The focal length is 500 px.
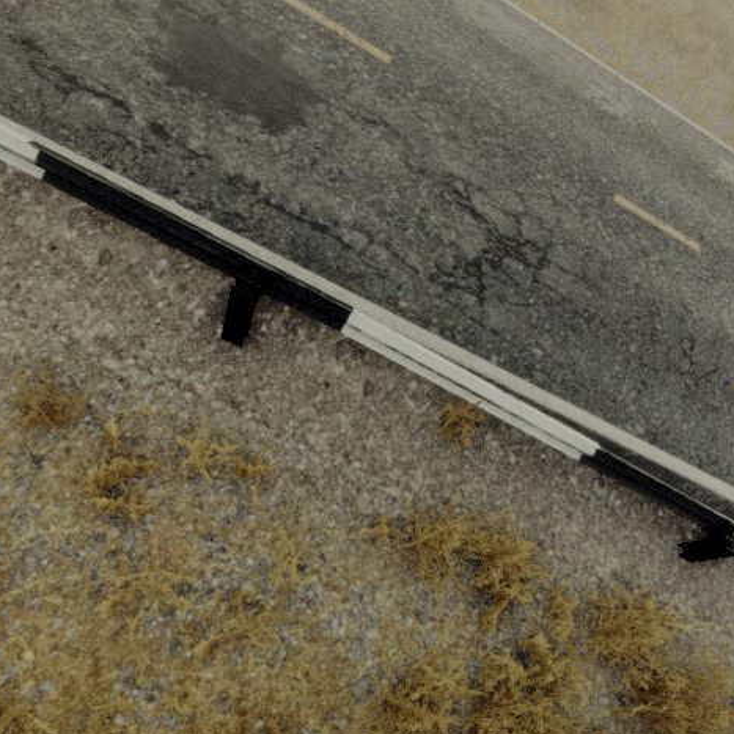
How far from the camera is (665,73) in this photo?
10.0m

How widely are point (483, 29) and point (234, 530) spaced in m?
8.14

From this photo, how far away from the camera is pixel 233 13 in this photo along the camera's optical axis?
6.14 metres

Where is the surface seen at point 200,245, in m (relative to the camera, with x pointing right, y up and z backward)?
(-1.26, 0.90, -3.99)

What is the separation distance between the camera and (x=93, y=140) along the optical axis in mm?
4791

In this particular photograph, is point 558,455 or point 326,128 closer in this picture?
point 558,455

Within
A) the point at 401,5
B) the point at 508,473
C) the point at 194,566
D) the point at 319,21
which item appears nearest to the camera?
the point at 194,566

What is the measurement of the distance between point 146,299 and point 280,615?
110 inches

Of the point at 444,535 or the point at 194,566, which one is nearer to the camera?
the point at 194,566

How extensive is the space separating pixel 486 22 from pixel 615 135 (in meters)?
2.64

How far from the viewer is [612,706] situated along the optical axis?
12.9ft

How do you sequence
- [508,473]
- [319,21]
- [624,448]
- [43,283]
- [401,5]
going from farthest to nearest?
[401,5] > [319,21] > [624,448] > [508,473] > [43,283]

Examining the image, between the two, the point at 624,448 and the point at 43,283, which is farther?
the point at 624,448

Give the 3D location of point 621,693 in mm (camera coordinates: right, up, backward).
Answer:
(2213, -2843, -4022)

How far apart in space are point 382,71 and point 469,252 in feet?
8.85

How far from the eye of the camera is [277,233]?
4.97 metres

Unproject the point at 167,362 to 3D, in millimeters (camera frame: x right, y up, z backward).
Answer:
(-1618, 15, -4189)

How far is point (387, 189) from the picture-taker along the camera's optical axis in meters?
5.68

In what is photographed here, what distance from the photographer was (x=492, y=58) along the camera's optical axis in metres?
7.71

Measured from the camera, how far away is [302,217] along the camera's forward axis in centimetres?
514

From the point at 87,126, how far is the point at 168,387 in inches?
102

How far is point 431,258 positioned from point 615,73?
6590mm

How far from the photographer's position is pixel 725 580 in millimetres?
4952
